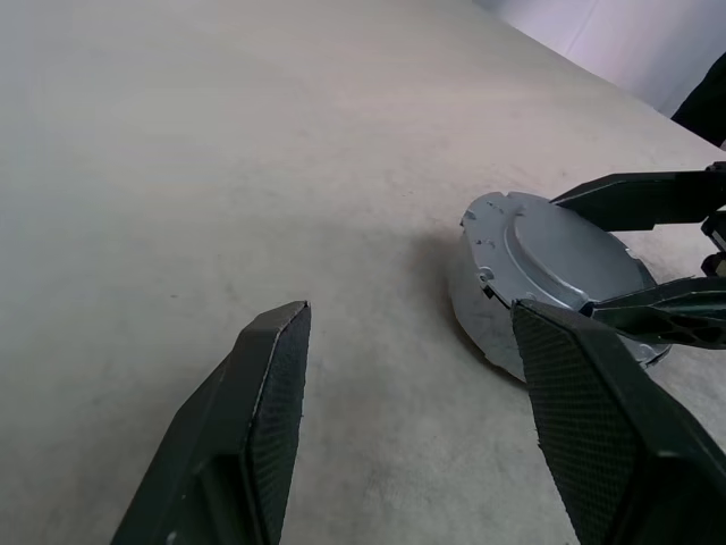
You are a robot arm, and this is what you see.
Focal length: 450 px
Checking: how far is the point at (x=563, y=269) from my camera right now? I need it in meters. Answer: 0.165
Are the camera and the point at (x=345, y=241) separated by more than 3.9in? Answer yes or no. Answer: Yes.
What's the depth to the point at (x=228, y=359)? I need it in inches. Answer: 3.0
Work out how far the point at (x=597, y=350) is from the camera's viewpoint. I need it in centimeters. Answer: 7.1
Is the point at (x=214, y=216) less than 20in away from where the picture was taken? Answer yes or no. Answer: Yes.
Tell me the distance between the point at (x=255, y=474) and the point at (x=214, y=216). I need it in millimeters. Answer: 168
